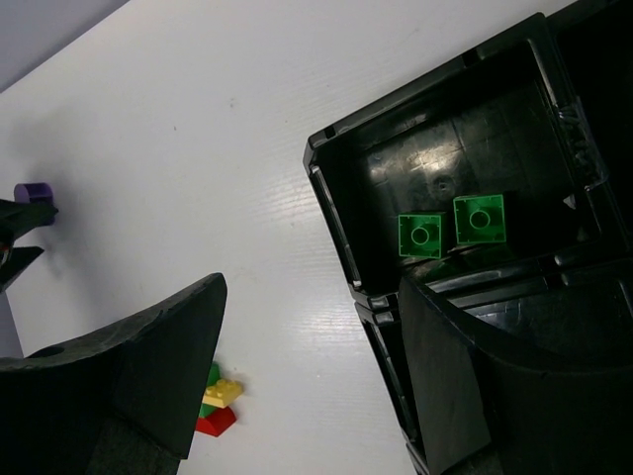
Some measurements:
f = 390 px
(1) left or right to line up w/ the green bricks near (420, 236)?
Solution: Right.
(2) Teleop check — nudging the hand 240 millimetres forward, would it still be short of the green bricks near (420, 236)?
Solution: Nope.
